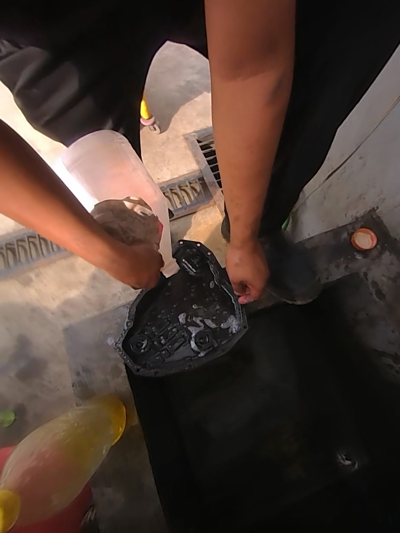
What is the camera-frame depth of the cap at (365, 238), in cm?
64.1
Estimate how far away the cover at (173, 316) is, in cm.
58.3
